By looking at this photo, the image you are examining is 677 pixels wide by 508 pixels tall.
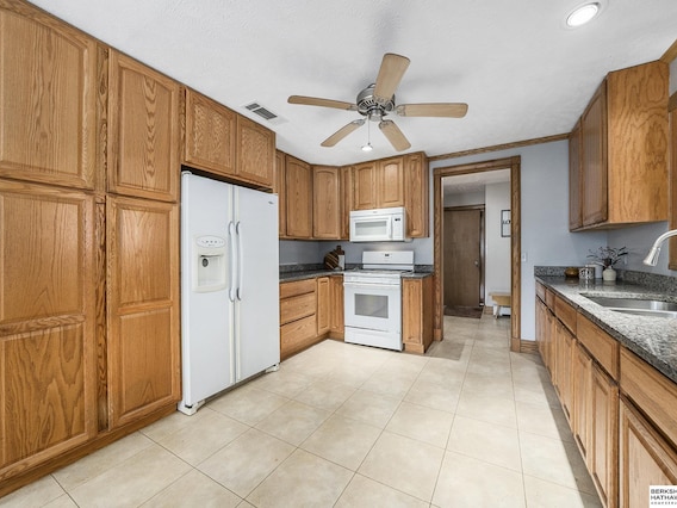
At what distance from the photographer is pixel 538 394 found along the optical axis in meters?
2.16

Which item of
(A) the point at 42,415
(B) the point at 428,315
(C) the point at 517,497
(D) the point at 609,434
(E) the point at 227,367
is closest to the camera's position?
(D) the point at 609,434

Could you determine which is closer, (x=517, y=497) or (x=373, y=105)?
(x=517, y=497)

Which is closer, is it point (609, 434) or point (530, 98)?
point (609, 434)

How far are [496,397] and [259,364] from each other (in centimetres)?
199

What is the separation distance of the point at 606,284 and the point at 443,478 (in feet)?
6.77

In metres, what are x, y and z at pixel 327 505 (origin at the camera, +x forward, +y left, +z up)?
(1.30, 0.05, -1.15)

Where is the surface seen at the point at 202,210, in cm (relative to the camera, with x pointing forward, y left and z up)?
(212, 99, 32)

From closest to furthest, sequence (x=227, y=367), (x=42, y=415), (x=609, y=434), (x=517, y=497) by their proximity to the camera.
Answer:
1. (x=609, y=434)
2. (x=517, y=497)
3. (x=42, y=415)
4. (x=227, y=367)

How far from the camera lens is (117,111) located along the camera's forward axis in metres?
1.78

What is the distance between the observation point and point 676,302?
1454mm

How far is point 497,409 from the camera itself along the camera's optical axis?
198 cm

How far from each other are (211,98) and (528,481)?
3.19 m

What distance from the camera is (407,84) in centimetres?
198

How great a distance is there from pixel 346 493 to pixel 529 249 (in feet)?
9.71

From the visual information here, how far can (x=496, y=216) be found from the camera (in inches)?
195

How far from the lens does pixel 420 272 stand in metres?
3.54

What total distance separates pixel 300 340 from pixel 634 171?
316 cm

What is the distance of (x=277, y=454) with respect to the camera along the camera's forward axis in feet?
5.37

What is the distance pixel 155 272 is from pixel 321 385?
155 cm

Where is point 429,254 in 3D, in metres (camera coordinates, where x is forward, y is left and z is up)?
(3.57, -1.19, -0.01)

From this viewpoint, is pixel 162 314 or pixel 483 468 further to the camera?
pixel 162 314

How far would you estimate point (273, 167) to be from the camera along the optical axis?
2862mm
